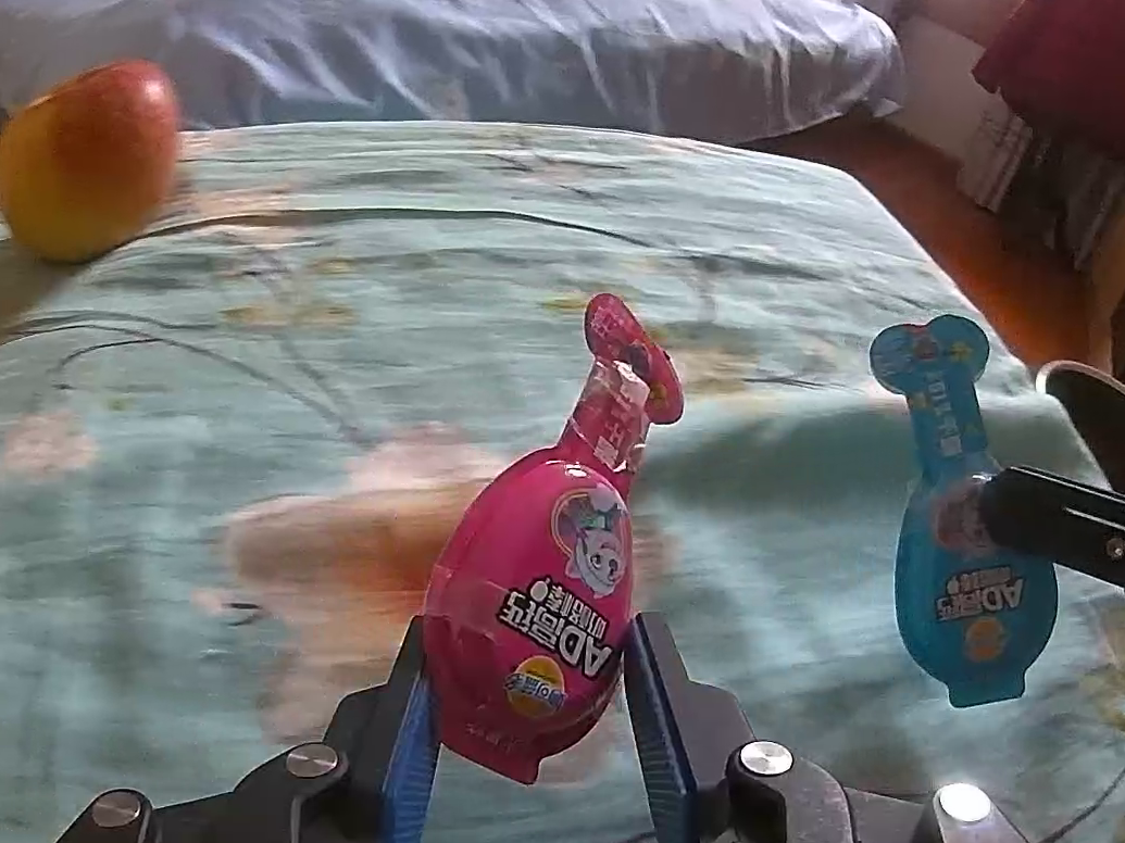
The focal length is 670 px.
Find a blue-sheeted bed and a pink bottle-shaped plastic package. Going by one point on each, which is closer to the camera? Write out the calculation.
Blue-sheeted bed: pixel (419, 36), depth ≈ 42.0 cm
Pink bottle-shaped plastic package: pixel (546, 577), depth ≈ 10.9 cm
Depths: 10.9 < 42.0
Closer to the camera: pink bottle-shaped plastic package
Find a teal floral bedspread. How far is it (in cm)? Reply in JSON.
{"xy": [92, 480], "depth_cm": 16.0}
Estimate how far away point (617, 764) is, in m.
0.130
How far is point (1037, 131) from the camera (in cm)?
152.9
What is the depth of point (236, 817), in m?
0.064
